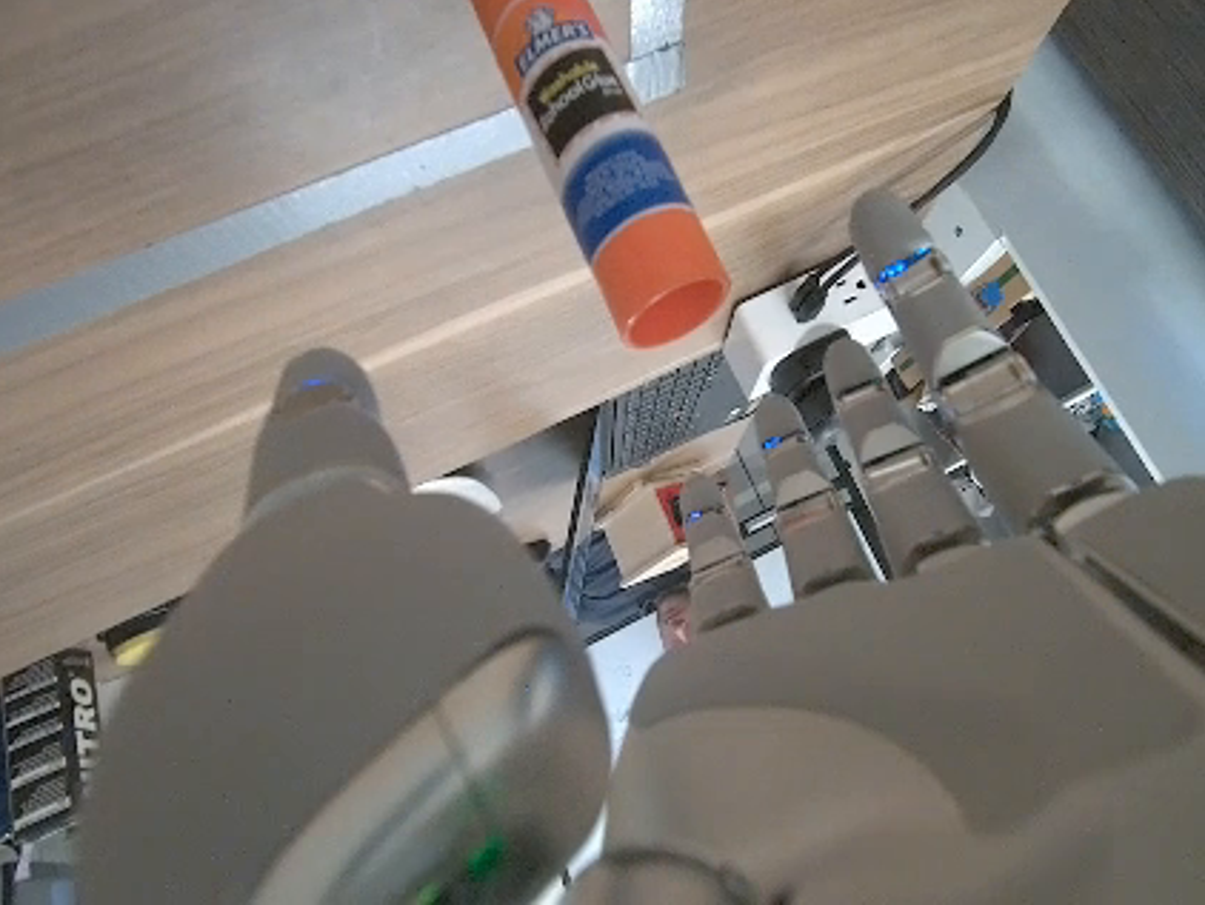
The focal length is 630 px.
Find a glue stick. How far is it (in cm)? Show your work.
Position in the image: (658, 272)
Endpoints: (538, 150), (635, 106)
Size in pixels = √((635 - 538)² + (150 - 106)²) = 107 px
True size ≈ 2.4 cm
Depth = focal length · true size / size in pixels = 630 · 2.4 / 107 = 14.1 cm
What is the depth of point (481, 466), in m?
0.609
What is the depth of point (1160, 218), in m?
1.338
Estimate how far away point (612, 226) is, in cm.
13.5
